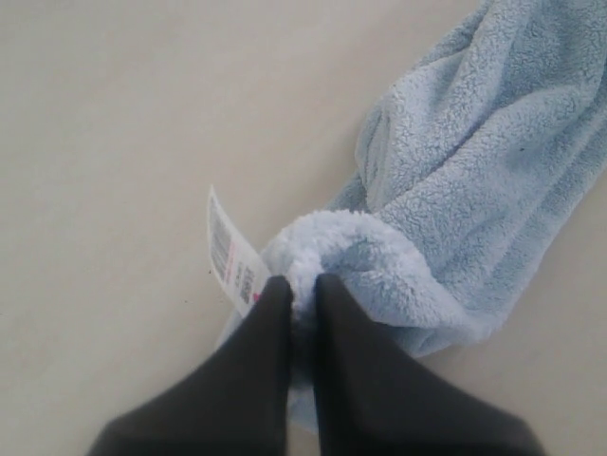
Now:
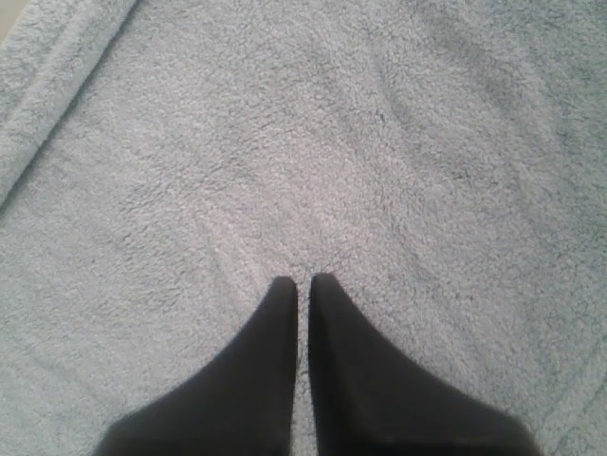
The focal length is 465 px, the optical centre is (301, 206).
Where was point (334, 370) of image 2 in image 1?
on the gripper
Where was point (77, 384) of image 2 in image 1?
[174, 266]
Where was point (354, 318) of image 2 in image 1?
on the gripper
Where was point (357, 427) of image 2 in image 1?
on the gripper
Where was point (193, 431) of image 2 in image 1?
on the gripper
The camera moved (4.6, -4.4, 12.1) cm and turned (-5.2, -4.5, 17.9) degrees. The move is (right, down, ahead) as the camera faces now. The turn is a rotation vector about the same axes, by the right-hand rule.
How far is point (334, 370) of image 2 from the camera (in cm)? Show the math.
Same point in image 1: it moves with the camera, so can't triangulate
Depth by eye ≈ 7.3 cm
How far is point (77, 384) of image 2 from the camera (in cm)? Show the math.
Same point in image 1: (174, 266)
Lens distortion: small
With the camera's turn undone = (174, 266) rotated by (5.2, 4.5, -17.9) degrees = (230, 253)
Disparity in x = 230 - 77 = 153 px
Pixels from centre = 230 - 301 = -71 px
Depth = (focal length × move right - pixels from centre × move ahead) / disparity = (465 × 4.6 - (-71) × 12.1) / 153 = (2139 - (-859.1)) / 153 = 2998.1 / 153 = 19.6 cm
